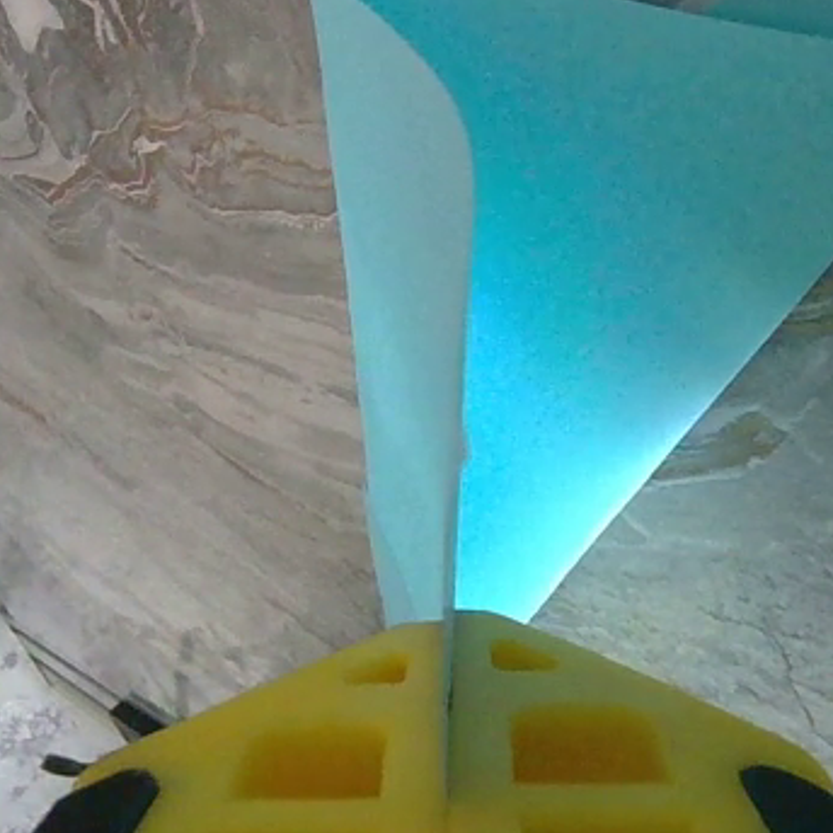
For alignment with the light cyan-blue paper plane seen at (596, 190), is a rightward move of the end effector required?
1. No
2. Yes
2
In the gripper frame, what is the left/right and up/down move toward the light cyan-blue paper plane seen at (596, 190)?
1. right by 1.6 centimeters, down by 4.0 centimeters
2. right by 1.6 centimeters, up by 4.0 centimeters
2
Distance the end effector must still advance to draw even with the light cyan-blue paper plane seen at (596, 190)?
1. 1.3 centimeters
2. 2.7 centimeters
2
